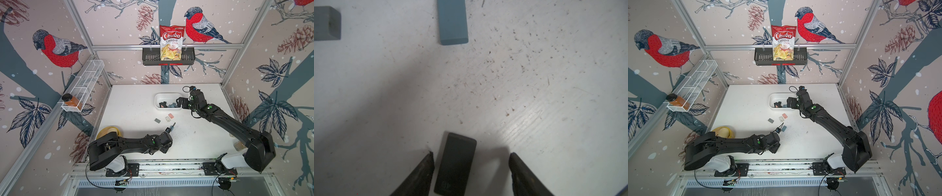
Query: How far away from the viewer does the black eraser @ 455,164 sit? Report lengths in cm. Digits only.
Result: 8.8
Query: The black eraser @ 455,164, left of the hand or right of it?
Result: left
